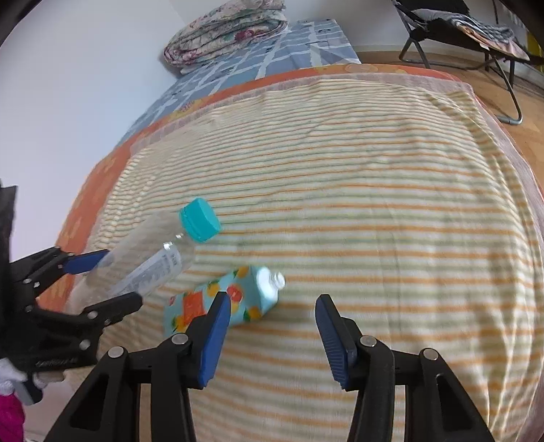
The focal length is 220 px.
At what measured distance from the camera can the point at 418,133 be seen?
17.1cm

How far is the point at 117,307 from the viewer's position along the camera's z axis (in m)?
0.13

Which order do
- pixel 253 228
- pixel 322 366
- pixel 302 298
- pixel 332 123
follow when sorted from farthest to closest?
pixel 332 123
pixel 253 228
pixel 302 298
pixel 322 366

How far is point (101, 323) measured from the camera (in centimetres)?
11.0

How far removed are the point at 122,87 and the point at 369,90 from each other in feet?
3.81

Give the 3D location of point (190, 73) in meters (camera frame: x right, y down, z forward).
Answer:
(-0.467, -0.867, 1.024)

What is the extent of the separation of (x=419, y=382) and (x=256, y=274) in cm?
11.2

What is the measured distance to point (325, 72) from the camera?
332 millimetres

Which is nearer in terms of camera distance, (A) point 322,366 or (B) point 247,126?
(A) point 322,366

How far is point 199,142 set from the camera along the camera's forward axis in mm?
290

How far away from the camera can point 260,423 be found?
3.76 inches

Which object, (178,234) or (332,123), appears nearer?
(178,234)

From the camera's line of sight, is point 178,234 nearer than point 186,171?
Yes

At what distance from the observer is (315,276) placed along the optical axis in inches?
5.49

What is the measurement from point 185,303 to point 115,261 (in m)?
0.07

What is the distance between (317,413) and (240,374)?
0.06 metres

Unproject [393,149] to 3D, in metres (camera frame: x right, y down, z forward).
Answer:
(0.109, -0.066, 0.171)

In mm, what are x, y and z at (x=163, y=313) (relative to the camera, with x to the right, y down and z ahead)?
(-94, 78, 163)

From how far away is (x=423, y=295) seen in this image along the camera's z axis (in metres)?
0.11

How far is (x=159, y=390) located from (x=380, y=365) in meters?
0.07

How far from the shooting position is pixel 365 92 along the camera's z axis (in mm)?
232

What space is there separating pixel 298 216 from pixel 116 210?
29.6 cm

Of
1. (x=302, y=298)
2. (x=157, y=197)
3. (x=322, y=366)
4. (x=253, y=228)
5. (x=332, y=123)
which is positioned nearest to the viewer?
(x=322, y=366)
